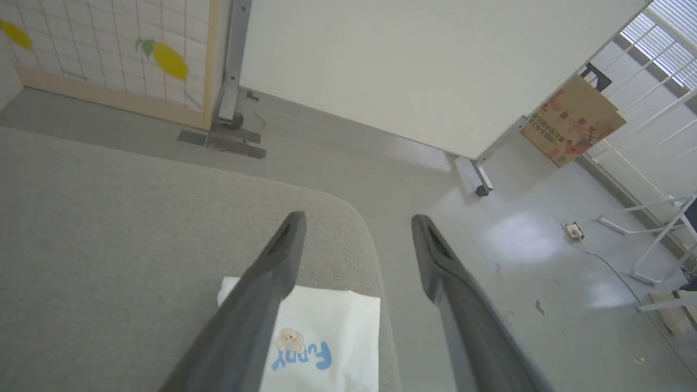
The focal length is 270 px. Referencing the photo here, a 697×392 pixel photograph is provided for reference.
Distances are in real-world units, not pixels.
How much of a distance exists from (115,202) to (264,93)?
2.518 ft

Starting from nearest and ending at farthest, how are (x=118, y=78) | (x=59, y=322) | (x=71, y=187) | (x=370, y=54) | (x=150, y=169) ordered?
(x=59, y=322) → (x=71, y=187) → (x=150, y=169) → (x=118, y=78) → (x=370, y=54)

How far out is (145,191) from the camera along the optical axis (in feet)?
1.05

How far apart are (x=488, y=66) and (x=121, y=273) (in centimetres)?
120.6

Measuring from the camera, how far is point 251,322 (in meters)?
0.06

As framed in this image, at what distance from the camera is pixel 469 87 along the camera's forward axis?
1066 mm

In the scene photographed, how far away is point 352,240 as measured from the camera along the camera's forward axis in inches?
15.95

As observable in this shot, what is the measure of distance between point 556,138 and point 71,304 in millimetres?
2874

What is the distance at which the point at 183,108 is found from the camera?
76.7 centimetres

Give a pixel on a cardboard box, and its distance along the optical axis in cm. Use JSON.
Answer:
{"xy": [571, 119], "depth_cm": 210.0}

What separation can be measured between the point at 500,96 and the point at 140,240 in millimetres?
1297

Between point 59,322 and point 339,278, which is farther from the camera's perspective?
point 339,278

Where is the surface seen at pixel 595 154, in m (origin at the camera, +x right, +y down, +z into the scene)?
(2.531, -0.415, 2.665)

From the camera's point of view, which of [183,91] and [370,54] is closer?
[183,91]

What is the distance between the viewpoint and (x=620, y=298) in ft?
4.33

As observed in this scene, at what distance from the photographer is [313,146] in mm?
1066

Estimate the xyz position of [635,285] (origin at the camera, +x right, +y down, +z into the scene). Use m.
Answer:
(1.650, 0.516, 1.463)

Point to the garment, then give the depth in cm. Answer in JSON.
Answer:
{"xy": [331, 343], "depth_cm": 25.8}

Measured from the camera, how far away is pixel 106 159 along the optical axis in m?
0.33
